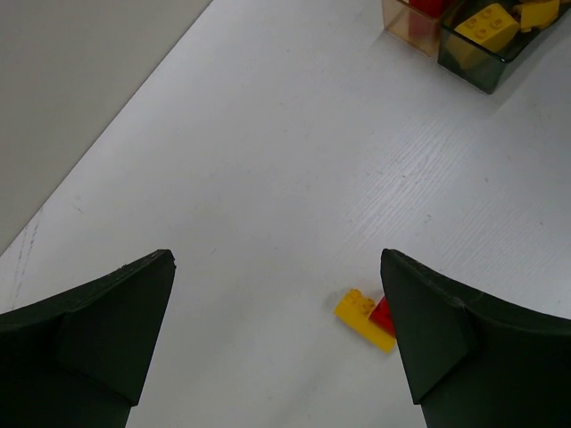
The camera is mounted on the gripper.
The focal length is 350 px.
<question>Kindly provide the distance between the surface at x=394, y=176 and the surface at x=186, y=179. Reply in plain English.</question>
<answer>Looks like 26.4 cm.</answer>
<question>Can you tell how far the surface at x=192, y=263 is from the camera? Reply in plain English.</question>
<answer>The surface at x=192, y=263 sits about 43.7 cm away.</answer>
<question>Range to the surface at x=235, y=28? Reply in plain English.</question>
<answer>49.1 cm from the camera.</answer>
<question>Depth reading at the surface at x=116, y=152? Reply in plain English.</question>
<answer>I'd say 50.8 cm.</answer>
